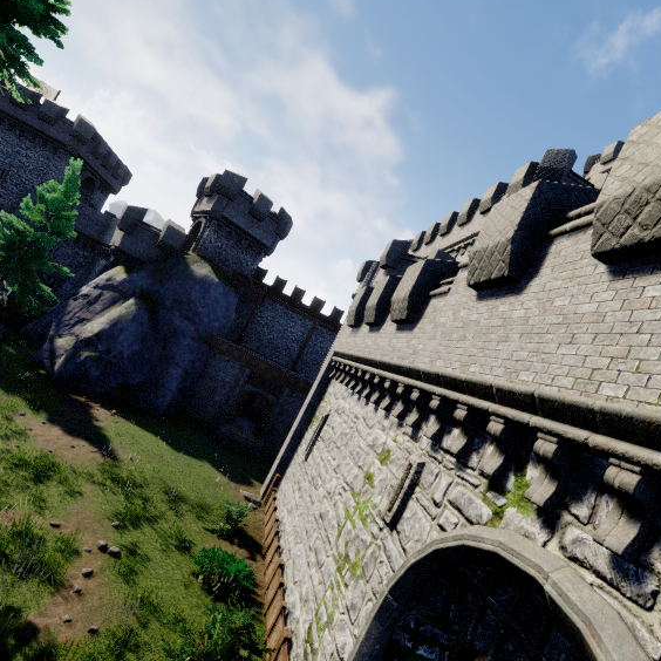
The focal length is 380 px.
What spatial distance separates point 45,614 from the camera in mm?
7699

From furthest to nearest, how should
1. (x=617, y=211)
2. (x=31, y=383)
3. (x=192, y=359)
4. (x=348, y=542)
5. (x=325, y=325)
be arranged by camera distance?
(x=325, y=325)
(x=192, y=359)
(x=31, y=383)
(x=348, y=542)
(x=617, y=211)

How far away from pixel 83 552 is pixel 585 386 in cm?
1237

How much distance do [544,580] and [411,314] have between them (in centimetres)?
729

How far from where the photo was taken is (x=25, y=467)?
1205cm

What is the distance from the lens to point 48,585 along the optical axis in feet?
27.6

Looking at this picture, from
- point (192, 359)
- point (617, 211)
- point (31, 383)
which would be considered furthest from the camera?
point (192, 359)

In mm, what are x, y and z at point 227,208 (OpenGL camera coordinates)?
(-7924, 9382, -28807)

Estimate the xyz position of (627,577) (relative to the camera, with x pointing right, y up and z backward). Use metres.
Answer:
(2.80, -2.34, -3.58)

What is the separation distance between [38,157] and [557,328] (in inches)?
1730

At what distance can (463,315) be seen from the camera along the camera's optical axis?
8.06m

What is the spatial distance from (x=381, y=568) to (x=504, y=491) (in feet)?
10.6

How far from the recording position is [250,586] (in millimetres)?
11038

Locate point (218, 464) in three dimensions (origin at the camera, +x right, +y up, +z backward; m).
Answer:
(-6.08, -7.25, -19.84)

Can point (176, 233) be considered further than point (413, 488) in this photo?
Yes

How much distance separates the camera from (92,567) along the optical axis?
950 centimetres

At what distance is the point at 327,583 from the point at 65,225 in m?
24.5

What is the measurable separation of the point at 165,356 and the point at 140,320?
2.74 metres

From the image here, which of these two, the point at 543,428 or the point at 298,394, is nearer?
the point at 543,428

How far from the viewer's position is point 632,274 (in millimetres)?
4650

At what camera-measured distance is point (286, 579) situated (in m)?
11.3

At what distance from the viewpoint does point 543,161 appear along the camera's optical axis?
2124 cm

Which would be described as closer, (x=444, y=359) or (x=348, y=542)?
(x=444, y=359)
